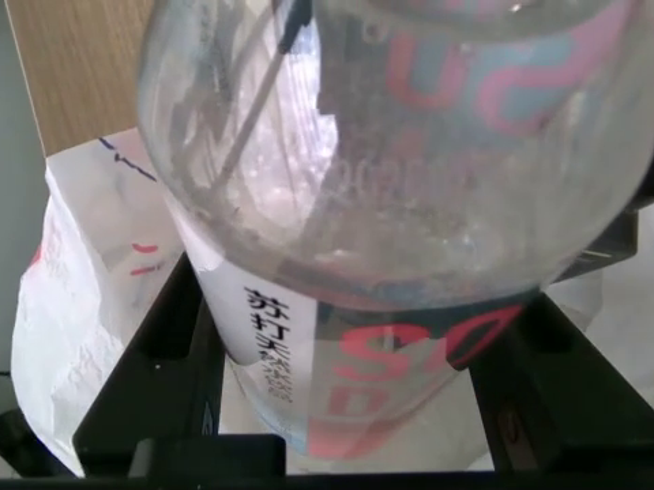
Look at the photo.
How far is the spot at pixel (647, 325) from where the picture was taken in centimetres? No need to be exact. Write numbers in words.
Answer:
twenty-two centimetres
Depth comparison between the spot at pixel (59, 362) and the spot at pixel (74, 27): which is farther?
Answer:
the spot at pixel (74, 27)
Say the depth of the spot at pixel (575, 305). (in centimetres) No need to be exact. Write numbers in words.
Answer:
twenty-five centimetres
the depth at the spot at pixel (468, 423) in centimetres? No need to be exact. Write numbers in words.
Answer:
twenty-three centimetres
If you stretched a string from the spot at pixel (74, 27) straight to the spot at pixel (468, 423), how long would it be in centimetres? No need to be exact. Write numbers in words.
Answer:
thirty-three centimetres
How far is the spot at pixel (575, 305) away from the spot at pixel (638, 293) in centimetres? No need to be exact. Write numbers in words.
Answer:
three centimetres
